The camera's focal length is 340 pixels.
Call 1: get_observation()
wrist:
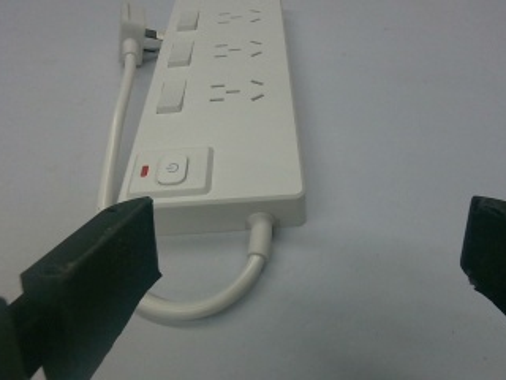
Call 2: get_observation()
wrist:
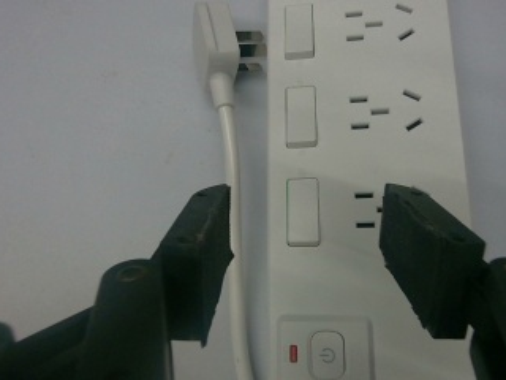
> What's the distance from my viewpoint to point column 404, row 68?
151 millimetres.
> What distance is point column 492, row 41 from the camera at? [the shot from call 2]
167 millimetres.
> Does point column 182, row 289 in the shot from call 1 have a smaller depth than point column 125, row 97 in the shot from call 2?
Yes.
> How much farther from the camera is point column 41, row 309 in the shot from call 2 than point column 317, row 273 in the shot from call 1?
42 millimetres.
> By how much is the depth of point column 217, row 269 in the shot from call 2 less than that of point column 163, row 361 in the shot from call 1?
56 millimetres.
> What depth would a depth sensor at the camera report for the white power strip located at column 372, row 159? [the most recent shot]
147 millimetres.
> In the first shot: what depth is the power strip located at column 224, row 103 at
195 millimetres.
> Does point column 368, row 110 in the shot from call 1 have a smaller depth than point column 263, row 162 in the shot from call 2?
No.
